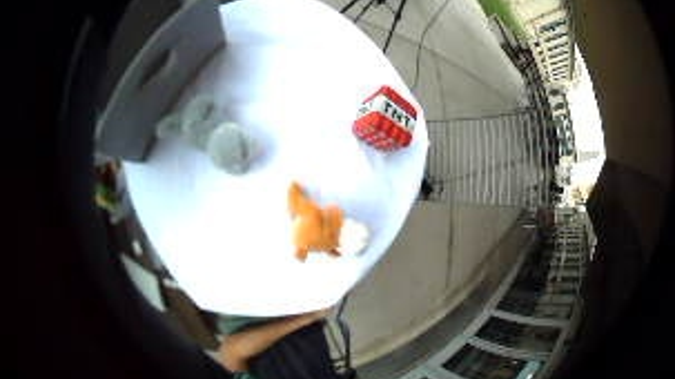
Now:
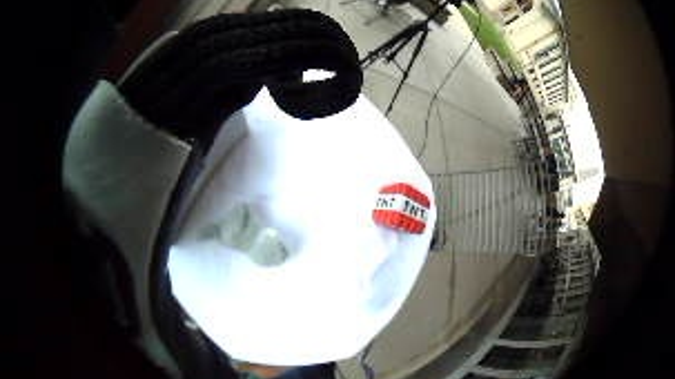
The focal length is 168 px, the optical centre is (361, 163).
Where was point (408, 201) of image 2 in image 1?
[389, 104]
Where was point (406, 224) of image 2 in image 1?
[387, 127]
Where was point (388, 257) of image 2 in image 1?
[374, 180]
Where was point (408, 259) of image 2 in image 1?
[397, 186]
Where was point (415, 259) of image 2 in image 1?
[405, 185]
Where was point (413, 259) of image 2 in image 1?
[402, 185]
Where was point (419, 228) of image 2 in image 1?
[405, 138]
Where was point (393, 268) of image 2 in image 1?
[379, 195]
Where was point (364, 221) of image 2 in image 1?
[344, 134]
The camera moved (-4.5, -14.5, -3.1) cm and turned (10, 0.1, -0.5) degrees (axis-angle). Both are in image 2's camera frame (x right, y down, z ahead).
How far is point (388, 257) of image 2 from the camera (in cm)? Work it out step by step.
Same point in image 1: (374, 180)
Lens distortion: too large to triangulate
Depth by eye ≈ 41.4 cm
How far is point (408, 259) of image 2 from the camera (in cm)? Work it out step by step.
Same point in image 1: (397, 186)
Lens distortion: too large to triangulate
Depth by eye ≈ 44.0 cm
